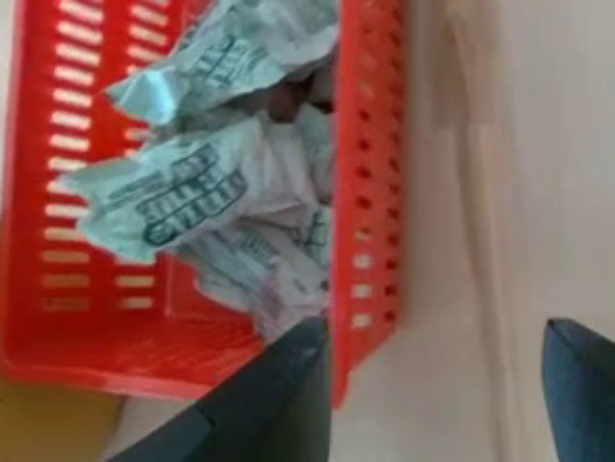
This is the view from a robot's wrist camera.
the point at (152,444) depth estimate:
6.8 centimeters
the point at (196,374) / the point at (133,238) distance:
3.6 centimeters
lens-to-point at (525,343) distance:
17.8 centimeters
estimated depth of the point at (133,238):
16.7 centimeters
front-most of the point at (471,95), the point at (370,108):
The point at (370,108)
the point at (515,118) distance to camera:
18.4 centimeters
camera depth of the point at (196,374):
17.0 centimeters
